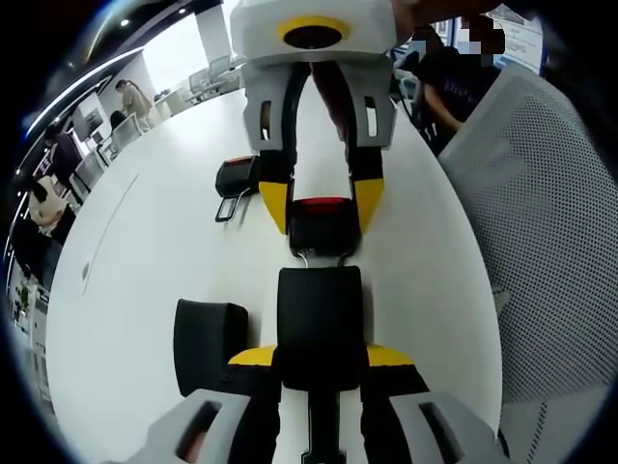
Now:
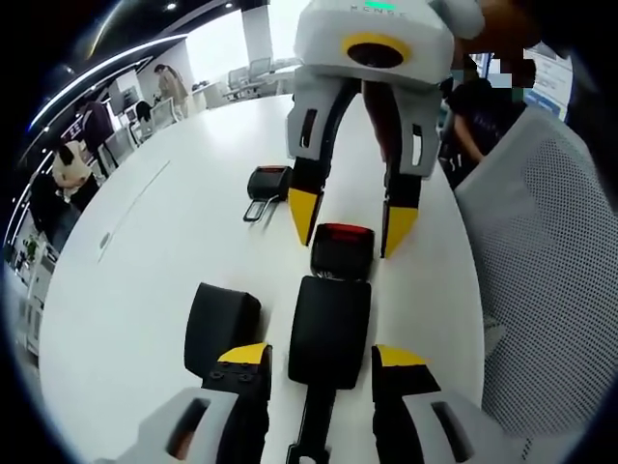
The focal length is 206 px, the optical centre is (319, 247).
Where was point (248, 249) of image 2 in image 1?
[225, 252]
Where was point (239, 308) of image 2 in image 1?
[224, 321]
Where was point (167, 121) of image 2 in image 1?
[133, 135]
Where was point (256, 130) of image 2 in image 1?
[220, 127]
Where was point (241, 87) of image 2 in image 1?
[203, 89]
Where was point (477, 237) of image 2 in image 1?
[469, 202]
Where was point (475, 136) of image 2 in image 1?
[448, 104]
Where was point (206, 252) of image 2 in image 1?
[182, 263]
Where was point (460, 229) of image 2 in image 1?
[450, 196]
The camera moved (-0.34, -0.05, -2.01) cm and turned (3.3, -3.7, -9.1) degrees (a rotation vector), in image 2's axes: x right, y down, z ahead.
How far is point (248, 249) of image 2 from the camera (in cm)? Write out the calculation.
Same point in image 1: (225, 252)
Lens distortion: too large to triangulate
Depth by eye ≈ 20.4 cm
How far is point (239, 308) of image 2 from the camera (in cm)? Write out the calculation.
Same point in image 1: (224, 321)
Lens distortion: too large to triangulate
Depth by eye ≈ 13.9 cm
